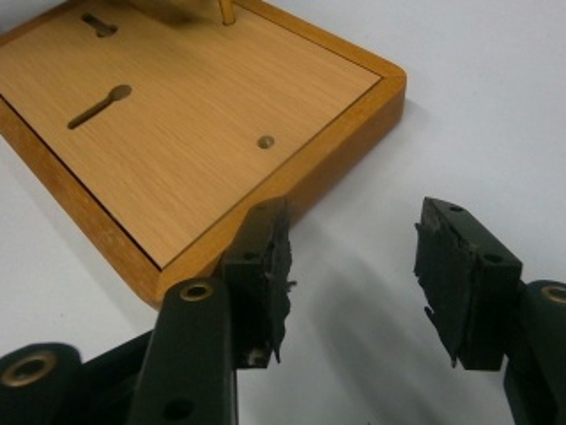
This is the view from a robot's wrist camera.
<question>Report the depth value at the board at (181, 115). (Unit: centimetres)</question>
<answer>14.6 cm</answer>
